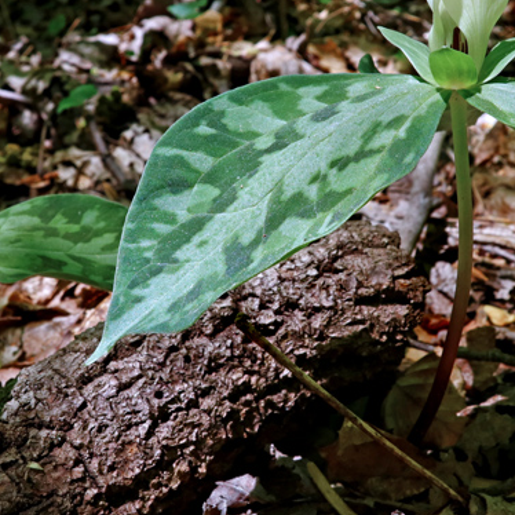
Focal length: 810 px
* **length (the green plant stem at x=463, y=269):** 13.6 cm.
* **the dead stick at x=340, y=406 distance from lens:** 31.2 cm.
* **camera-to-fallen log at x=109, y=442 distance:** 32.0 cm.
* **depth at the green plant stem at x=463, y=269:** 32.0 cm.
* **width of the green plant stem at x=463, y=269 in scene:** 0.5 cm.
